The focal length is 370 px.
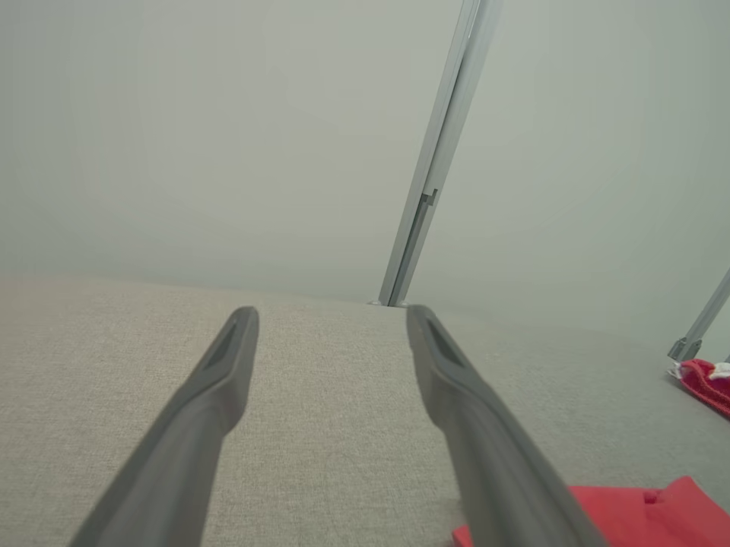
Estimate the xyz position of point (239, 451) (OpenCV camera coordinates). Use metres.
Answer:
(-0.079, 0.114, 0.224)

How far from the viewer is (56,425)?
0.206 meters

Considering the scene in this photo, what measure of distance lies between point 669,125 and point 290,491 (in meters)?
1.030

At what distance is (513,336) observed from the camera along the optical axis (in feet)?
1.653

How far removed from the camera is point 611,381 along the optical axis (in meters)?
0.446

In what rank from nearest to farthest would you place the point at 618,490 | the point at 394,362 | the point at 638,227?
1. the point at 618,490
2. the point at 394,362
3. the point at 638,227

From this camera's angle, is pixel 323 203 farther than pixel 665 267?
No

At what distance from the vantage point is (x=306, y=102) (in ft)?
2.057

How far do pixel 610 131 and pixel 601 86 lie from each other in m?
0.094

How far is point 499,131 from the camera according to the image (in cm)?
74.7

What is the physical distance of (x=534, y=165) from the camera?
79.3 cm

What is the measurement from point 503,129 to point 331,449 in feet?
2.310

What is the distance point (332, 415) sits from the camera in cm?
27.3

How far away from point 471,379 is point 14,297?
0.432m

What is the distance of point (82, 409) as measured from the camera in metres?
0.222

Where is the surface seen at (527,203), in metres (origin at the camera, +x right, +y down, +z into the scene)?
(0.344, -0.148, 0.822)

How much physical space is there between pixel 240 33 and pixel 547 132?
0.596 metres

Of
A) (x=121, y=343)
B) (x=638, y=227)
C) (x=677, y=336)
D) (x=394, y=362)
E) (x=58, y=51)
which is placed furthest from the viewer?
(x=677, y=336)

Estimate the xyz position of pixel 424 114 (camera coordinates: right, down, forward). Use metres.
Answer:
(0.106, -0.286, 0.689)

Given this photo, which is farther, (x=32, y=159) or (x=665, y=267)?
(x=665, y=267)

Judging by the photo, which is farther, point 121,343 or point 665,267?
point 665,267

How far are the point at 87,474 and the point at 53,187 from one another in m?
0.565

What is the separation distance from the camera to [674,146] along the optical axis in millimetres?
850
